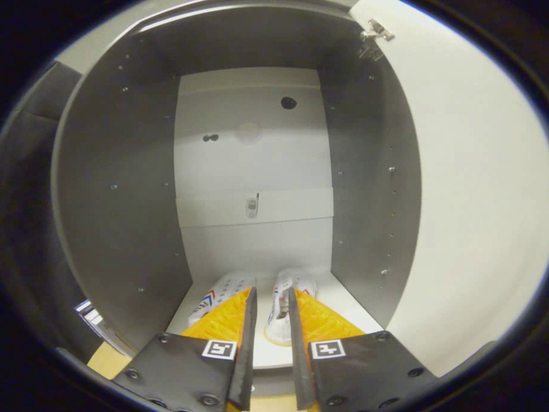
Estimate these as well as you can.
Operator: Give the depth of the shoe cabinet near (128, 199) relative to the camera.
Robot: 21.1 cm.
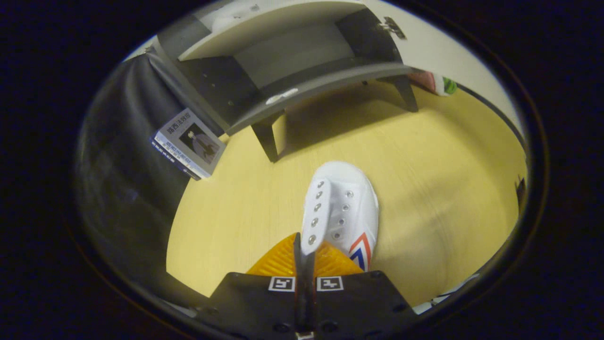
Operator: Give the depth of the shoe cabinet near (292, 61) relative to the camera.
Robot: 34.4 cm.
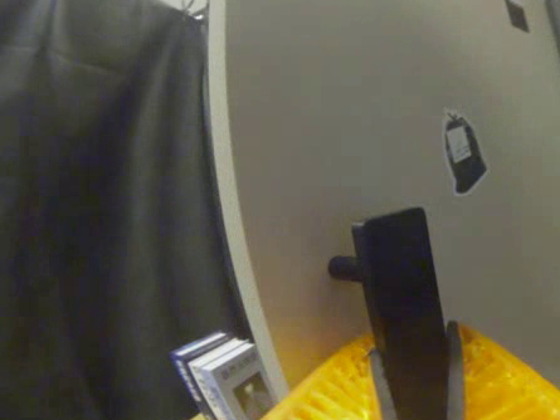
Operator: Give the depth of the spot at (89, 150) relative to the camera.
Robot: 86.5 cm.
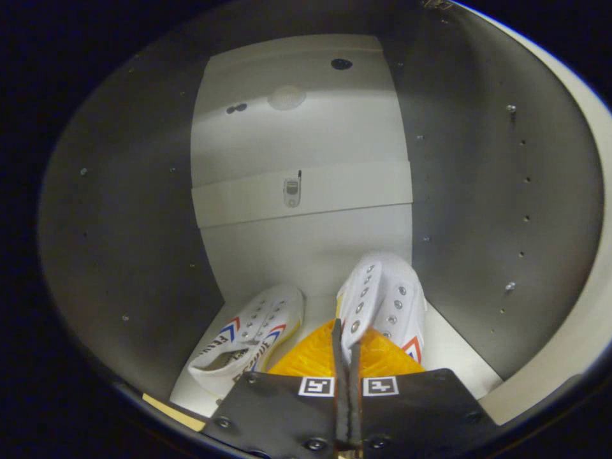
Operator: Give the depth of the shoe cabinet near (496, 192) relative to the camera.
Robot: 10.5 cm.
